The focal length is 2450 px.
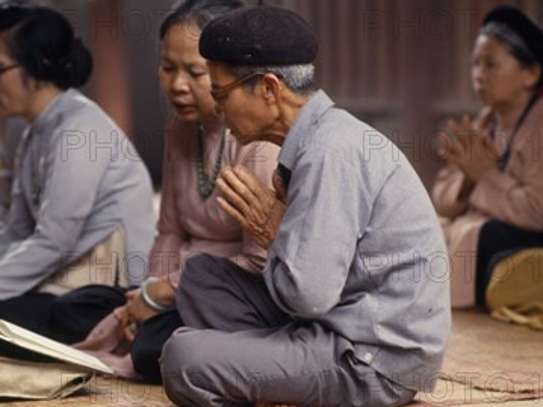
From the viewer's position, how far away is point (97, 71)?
68.6 ft

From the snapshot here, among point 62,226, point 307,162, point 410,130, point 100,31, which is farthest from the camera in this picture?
point 100,31

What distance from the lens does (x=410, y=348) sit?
7.34m

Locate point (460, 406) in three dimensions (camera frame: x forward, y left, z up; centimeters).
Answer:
(761, -59, -63)

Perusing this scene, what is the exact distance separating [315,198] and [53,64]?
9.48 ft

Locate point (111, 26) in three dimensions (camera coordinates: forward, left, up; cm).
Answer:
(2108, 138, 153)

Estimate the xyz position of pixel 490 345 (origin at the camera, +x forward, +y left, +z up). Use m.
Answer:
(9.36, -0.83, -0.54)

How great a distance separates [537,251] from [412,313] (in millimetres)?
3036

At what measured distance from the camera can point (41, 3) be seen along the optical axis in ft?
33.8

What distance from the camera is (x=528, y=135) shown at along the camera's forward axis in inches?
412

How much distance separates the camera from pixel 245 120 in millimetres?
7340

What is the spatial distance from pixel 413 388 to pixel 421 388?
27mm

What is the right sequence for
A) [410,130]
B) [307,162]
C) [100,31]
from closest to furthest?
[307,162] < [410,130] < [100,31]

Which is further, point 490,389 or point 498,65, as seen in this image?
point 498,65

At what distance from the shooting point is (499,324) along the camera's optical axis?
10.1 metres

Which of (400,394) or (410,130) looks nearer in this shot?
(400,394)

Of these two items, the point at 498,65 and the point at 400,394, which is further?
the point at 498,65

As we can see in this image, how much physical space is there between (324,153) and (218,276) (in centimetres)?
81

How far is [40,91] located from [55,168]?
0.50 metres

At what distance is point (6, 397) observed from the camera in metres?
7.80

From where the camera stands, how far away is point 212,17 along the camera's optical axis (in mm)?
8291

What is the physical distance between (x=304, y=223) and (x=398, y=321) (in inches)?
19.9

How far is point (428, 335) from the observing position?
24.1ft
